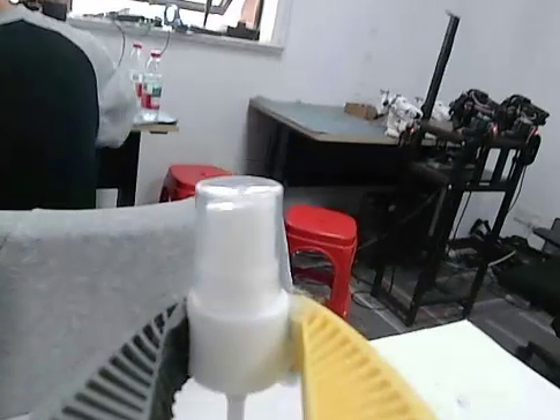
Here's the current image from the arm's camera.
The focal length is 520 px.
- please estimate depth for the point at column 264, row 212
1: 5 centimeters
2: 2 centimeters
3: 10 centimeters
- 3
- Tell me how far into the scene the point at column 233, row 351 sits, measured from the camera.
1: 11 centimeters
2: 6 centimeters
3: 18 centimeters
4: 4 centimeters
- 1
- Given the point at column 370, row 65 and the point at column 62, row 143, return the one closer to the camera.
1: the point at column 62, row 143
2: the point at column 370, row 65
- 1
